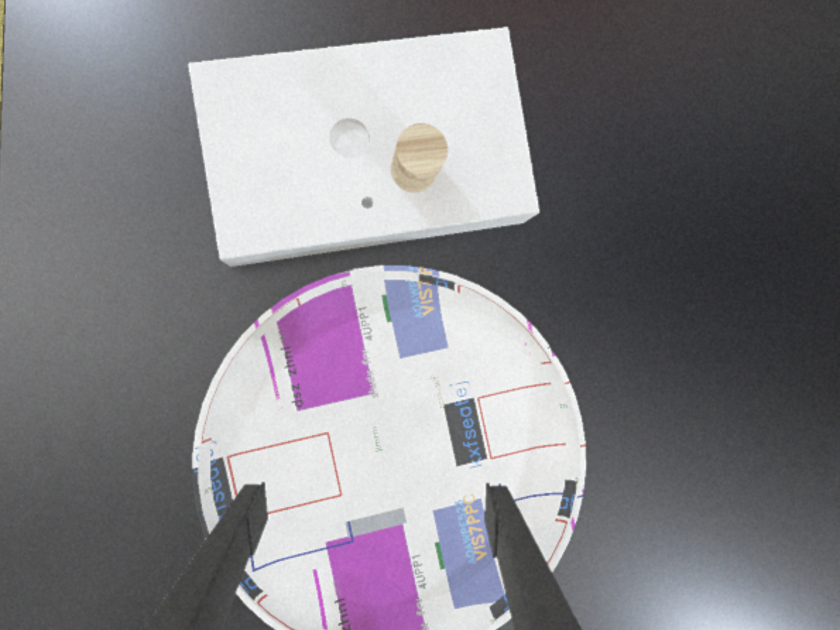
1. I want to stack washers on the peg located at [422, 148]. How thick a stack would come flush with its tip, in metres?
0.023 m
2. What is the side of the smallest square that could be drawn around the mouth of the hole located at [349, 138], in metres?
0.017 m
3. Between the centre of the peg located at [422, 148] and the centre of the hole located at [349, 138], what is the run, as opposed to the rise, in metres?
0.029 m
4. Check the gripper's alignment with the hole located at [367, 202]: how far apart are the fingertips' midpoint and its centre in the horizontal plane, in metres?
0.113 m
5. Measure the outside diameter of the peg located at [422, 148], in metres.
0.020 m
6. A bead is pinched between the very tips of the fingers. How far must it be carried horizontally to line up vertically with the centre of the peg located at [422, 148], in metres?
0.129 m
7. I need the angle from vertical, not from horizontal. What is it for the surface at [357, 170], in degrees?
90°
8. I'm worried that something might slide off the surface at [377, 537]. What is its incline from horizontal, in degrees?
0°
